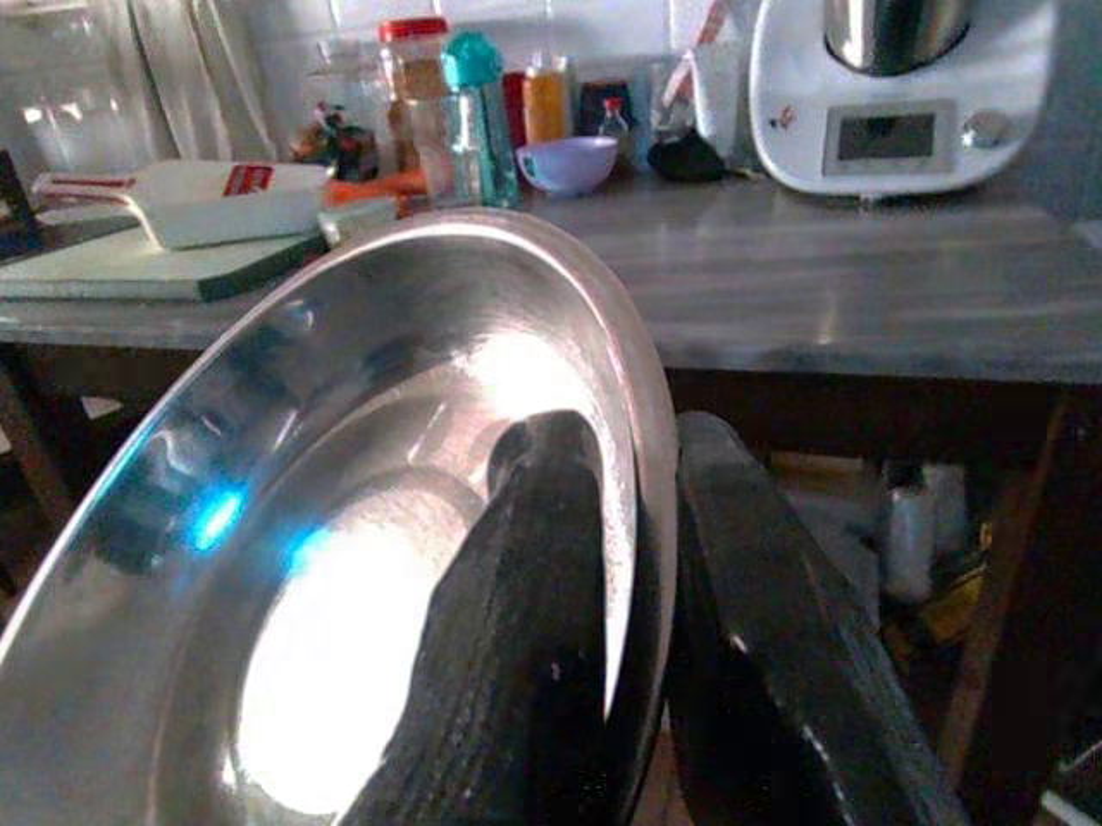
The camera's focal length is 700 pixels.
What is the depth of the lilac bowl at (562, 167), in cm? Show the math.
Physical size ≈ 12.2 cm
Endpoints: (521, 170), (614, 164)
Size in the image = √((614 - 521)² + (170 - 164)²) = 93 px
Depth = focal length · physical size / size in the image = 700 · 12.2 / 93 = 91.8 cm
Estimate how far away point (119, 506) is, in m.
0.178
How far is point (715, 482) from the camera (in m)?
0.076
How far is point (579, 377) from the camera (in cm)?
13.2
